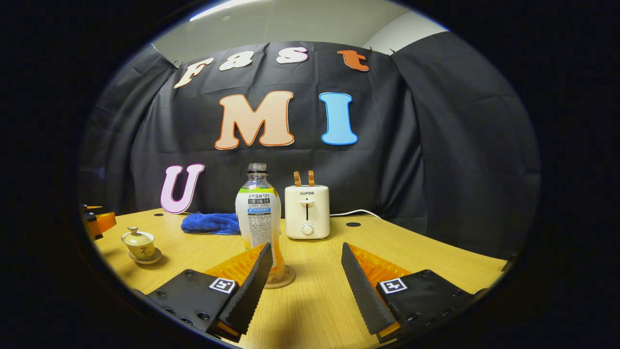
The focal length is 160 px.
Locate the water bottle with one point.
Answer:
(258, 218)

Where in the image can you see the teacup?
[139,245]

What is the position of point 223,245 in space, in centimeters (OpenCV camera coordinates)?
(-23.0, 20.2, 33.5)

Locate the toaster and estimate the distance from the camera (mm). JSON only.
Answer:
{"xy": [307, 211], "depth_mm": 411}

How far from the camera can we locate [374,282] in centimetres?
7.3

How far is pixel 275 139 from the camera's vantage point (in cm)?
67.3

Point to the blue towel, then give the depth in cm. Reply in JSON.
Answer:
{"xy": [208, 224], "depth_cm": 39.1}

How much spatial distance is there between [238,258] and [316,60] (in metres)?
1.050

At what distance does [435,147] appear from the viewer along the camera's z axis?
55.4 centimetres

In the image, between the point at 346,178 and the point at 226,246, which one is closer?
the point at 226,246

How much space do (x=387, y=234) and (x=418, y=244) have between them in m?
0.119

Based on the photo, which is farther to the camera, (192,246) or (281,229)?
(281,229)

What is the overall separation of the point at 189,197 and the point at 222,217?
0.362 m

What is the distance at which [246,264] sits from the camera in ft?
0.316

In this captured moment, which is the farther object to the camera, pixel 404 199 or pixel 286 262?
pixel 404 199

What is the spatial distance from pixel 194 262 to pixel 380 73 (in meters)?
1.232

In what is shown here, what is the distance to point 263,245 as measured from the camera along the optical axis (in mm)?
135

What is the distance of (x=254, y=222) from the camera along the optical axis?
179mm

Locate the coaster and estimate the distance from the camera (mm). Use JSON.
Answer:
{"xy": [285, 278], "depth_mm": 214}

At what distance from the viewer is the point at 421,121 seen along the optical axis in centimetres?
61.3

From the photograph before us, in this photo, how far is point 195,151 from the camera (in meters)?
0.632

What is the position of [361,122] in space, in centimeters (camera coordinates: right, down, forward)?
(24.7, -30.2, 67.5)
